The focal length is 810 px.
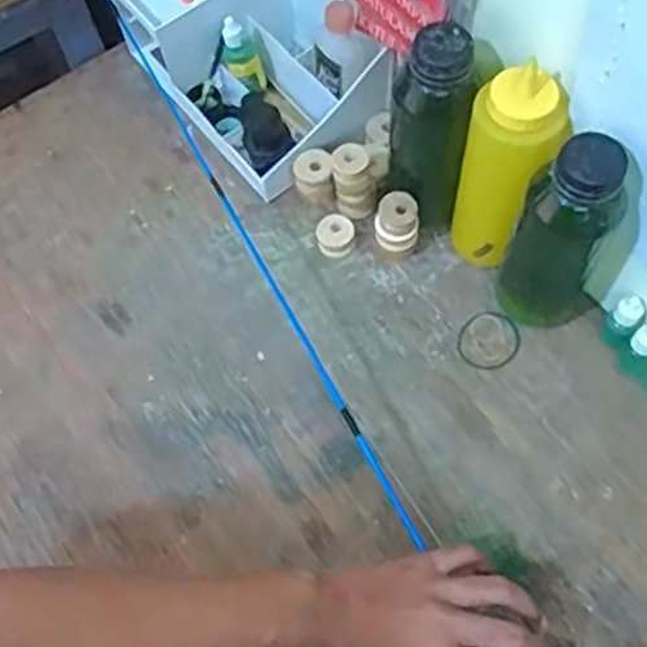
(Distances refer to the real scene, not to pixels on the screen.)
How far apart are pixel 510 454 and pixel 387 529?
0.105 m

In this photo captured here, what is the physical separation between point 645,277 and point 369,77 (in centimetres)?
26.3

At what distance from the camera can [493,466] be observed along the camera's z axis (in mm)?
603

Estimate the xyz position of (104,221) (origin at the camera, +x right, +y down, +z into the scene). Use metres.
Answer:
(-0.190, -0.088, 0.696)

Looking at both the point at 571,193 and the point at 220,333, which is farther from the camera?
the point at 220,333

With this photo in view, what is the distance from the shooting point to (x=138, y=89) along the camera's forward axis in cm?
76.2

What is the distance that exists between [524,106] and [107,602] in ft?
1.226

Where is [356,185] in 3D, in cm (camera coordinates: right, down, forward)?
(2.7, -11.2, 65.5)

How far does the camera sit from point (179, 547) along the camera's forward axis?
0.585 metres

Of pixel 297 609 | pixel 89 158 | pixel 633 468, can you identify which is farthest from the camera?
pixel 89 158

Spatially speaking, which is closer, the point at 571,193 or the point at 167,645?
the point at 167,645

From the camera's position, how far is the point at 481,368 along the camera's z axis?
634 millimetres

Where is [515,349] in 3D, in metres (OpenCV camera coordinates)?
(0.148, 0.019, 0.637)

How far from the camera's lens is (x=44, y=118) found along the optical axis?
0.741 m

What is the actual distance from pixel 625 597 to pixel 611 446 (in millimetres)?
101

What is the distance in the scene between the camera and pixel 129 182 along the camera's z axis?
0.709 m

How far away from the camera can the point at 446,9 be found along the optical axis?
53.6cm

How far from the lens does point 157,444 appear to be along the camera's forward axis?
620 mm

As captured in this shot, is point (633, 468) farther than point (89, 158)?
No

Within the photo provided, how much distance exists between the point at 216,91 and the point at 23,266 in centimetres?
23.3

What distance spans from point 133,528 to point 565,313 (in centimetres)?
35.9

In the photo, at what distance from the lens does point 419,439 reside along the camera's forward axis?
0.614 m

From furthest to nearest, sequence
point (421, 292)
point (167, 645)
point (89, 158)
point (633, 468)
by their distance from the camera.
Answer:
point (89, 158) > point (421, 292) > point (633, 468) > point (167, 645)
